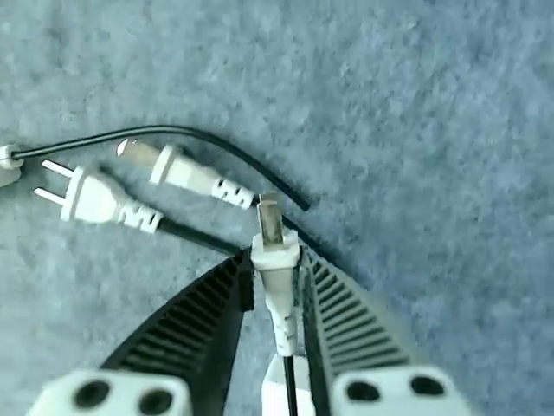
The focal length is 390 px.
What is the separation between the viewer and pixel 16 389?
209mm

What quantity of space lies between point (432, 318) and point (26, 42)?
204 mm

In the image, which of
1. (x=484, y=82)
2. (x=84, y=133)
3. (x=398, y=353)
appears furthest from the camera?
(x=84, y=133)

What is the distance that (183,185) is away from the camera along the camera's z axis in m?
0.15

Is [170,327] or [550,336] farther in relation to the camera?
[550,336]

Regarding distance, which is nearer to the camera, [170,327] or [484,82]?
[170,327]

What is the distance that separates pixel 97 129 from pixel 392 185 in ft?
0.41

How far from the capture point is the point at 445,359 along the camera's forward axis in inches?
6.66

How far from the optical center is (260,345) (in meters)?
0.18

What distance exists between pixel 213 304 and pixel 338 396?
4.4 centimetres

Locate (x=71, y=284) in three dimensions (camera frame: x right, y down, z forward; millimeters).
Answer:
(-97, 37, 186)

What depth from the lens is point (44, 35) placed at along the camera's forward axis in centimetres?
15.9

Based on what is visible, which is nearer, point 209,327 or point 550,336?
point 209,327

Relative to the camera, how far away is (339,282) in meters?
0.11

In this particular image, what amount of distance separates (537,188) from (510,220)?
0.01 m

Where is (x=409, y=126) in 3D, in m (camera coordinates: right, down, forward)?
(0.050, -0.030, 0.147)

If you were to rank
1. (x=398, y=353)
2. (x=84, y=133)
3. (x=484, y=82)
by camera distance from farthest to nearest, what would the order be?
1. (x=84, y=133)
2. (x=484, y=82)
3. (x=398, y=353)

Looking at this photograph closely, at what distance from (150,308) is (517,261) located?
0.16m

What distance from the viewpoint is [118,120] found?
0.534ft

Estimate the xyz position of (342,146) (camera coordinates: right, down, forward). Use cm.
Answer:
(2.5, -2.4, 15.2)

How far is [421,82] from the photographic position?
0.14 meters

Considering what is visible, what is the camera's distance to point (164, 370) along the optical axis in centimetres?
8.1

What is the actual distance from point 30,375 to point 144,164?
5.56 inches
